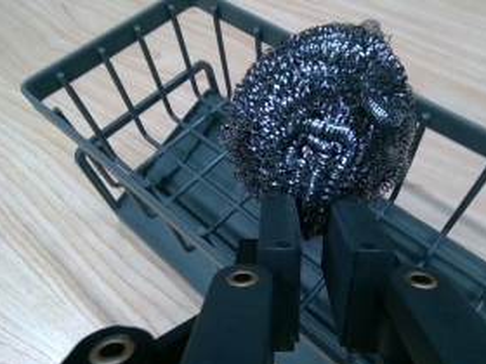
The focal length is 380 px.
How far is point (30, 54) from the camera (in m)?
0.322
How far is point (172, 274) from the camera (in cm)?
21.2
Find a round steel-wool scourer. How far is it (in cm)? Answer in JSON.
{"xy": [321, 120], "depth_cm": 10.4}
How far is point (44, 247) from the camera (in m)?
0.224
